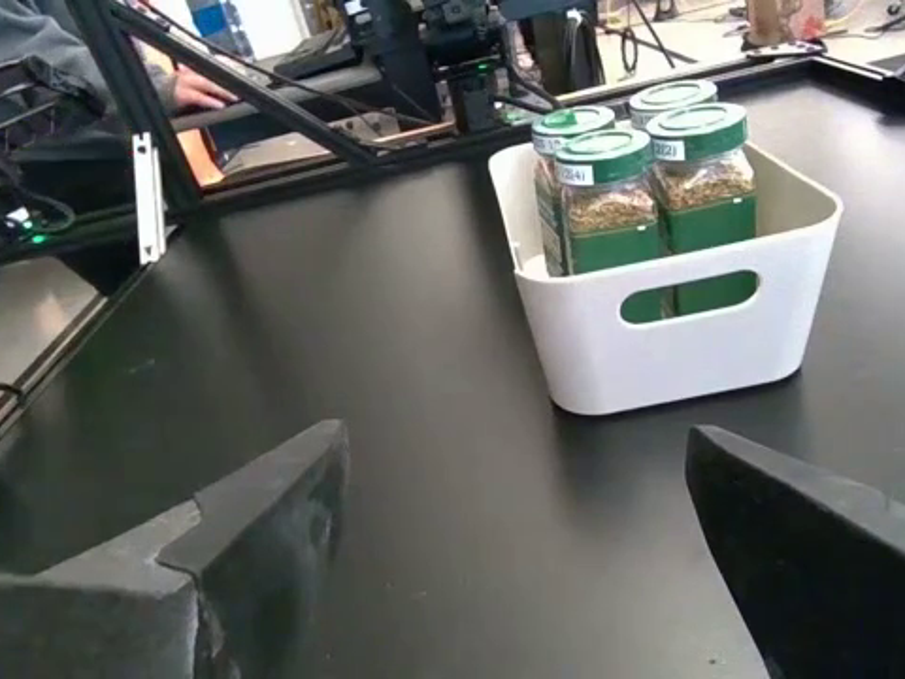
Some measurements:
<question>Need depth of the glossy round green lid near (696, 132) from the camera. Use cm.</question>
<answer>27.1</answer>
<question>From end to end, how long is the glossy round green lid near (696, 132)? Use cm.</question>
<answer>4.1</answer>
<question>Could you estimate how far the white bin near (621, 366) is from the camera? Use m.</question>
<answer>0.282</answer>
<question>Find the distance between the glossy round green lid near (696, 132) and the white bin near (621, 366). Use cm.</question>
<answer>11.0</answer>
